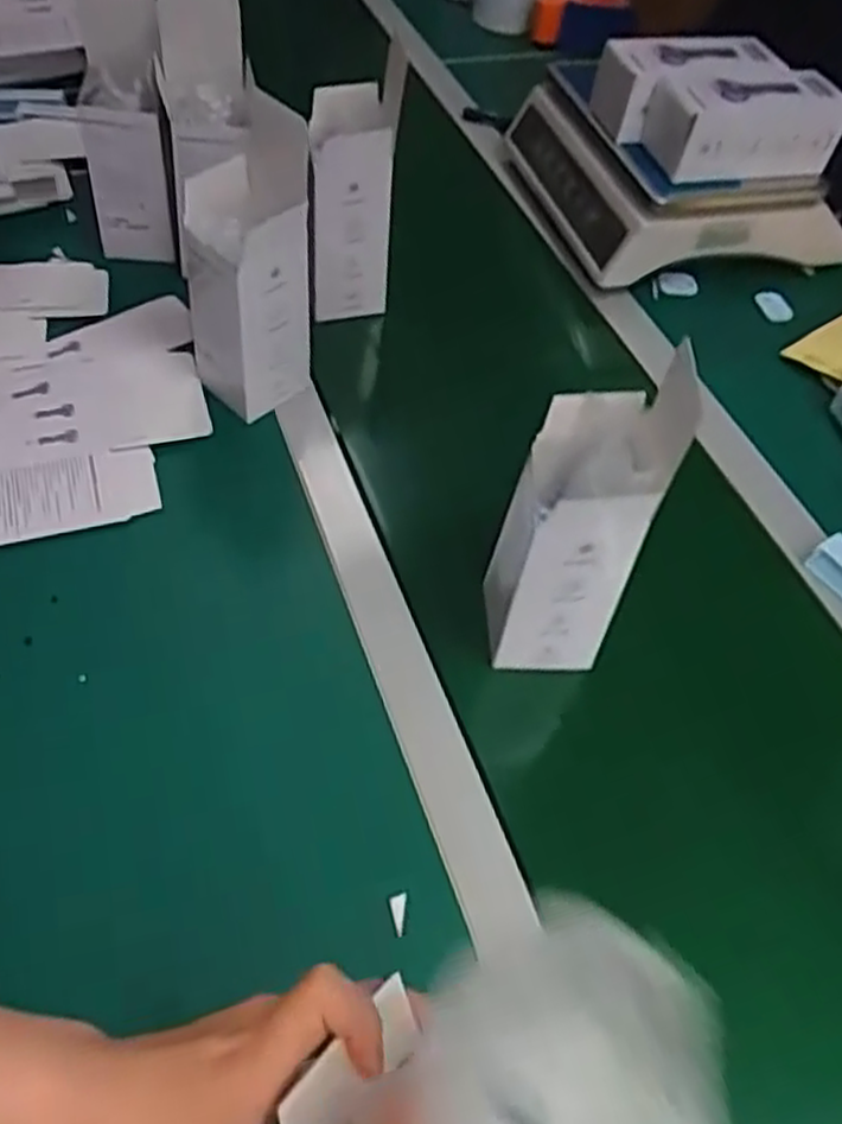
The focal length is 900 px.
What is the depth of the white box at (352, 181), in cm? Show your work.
Edge pixels: (390, 42), (365, 318)
Actual span ≈ 24.8 cm
Span in the image = sqrt((390 - 365)^2 + (318 - 42)^2) = 277 px
Depth = focal length * actual span / span in the image = 900 * 24.8 / 277 = 80.6 cm
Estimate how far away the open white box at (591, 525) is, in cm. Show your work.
Edge pixels: (685, 339), (536, 672)
Actual span ≈ 23.1 cm
Span in the image = sqrt((685 - 536)^2 + (672 - 339)^2) = 365 px
Depth = focal length * actual span / span in the image = 900 * 23.1 / 365 = 57.0 cm
